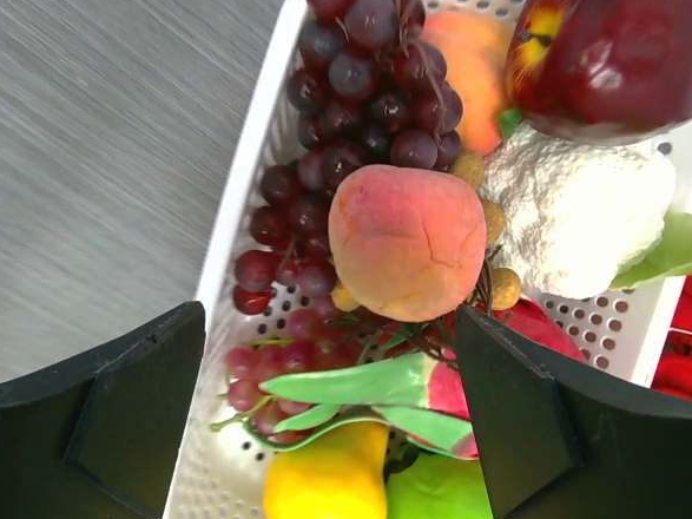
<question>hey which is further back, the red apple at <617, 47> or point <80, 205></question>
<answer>Point <80, 205></answer>
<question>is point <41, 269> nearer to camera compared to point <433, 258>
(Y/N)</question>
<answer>N</answer>
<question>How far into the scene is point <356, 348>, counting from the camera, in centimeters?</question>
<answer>Roughly 25.0 cm</answer>
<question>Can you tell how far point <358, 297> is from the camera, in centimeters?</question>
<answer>Roughly 18.2 cm</answer>
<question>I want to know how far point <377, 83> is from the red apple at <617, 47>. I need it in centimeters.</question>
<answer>Roughly 8.9 cm</answer>
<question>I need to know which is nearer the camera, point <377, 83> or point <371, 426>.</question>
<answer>Point <377, 83></answer>
